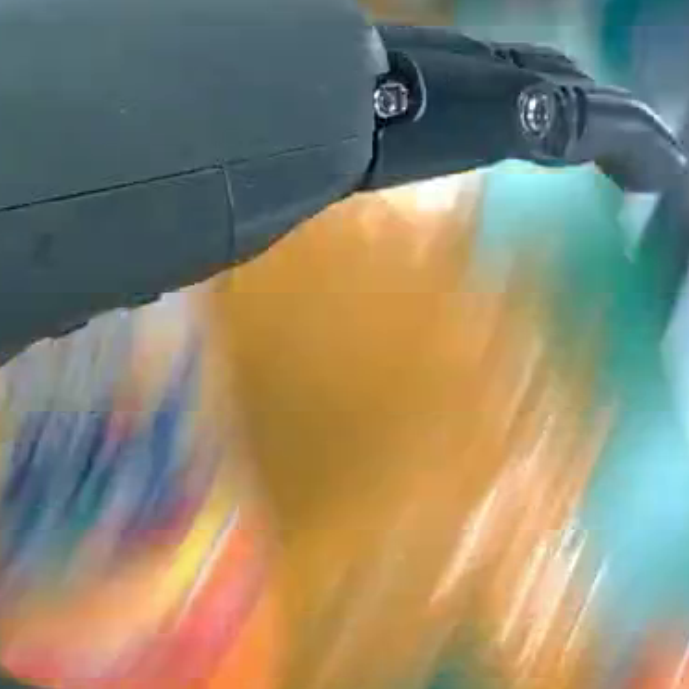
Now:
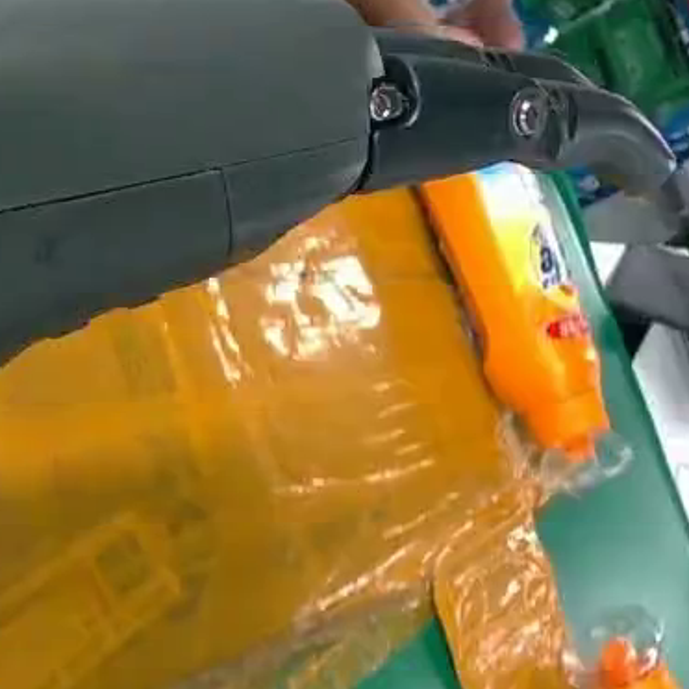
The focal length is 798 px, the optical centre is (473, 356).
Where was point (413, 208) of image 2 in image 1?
hidden
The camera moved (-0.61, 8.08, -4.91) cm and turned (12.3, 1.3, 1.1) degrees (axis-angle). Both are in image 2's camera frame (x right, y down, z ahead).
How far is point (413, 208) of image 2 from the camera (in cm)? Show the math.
Match in image 1: hidden, so can't triangulate
Depth by eye ≈ 52.2 cm
